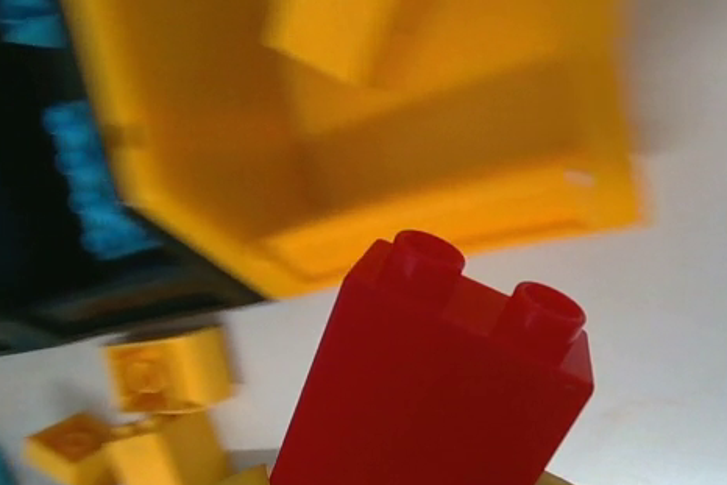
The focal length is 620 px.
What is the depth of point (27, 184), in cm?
25.0
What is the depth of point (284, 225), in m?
0.200
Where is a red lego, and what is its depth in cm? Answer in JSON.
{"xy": [445, 389], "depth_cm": 7.6}
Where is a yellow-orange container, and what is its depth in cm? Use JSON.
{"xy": [479, 138], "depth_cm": 19.7}
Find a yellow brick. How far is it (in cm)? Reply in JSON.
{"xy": [64, 451], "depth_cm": 28.3}
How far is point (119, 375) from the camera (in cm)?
26.3
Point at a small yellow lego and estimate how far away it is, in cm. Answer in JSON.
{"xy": [175, 373], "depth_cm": 25.1}
